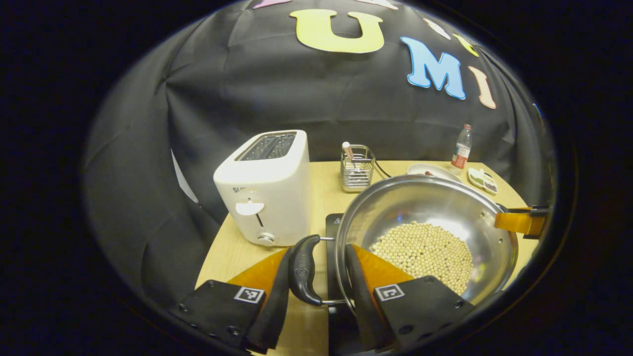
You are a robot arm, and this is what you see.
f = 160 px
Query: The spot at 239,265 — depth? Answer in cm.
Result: 21.4
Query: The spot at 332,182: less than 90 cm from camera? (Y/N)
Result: Y
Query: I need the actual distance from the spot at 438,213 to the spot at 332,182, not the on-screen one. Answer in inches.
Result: 11.9
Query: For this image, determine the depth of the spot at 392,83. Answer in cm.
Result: 38.6
